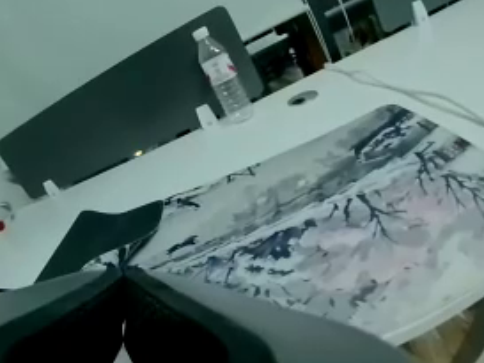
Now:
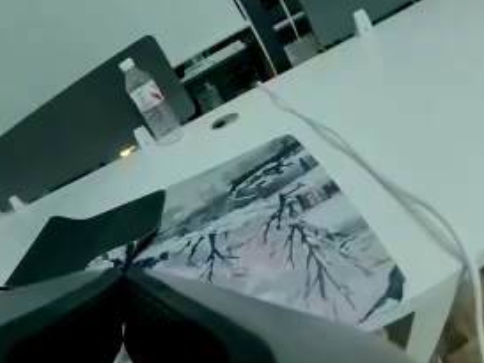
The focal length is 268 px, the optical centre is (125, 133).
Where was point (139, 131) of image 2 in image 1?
[201, 110]
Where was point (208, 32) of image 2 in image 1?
[265, 13]
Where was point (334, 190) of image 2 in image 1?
[465, 144]
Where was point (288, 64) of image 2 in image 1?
[338, 52]
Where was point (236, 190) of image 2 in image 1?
[362, 153]
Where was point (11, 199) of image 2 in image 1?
[45, 183]
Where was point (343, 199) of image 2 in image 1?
[478, 151]
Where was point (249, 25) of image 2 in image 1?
[306, 9]
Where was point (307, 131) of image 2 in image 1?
[409, 102]
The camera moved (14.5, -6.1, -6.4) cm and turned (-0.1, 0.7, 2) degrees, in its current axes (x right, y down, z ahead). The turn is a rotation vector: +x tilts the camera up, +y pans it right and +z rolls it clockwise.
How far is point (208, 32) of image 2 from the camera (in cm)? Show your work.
In image 1: (265, 13)
Lens distortion: too large to triangulate
Estimated depth ~ 78.1 cm
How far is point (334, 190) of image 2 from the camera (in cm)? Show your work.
In image 1: (465, 144)
Lens distortion: too large to triangulate
Estimated depth ~ 23.6 cm
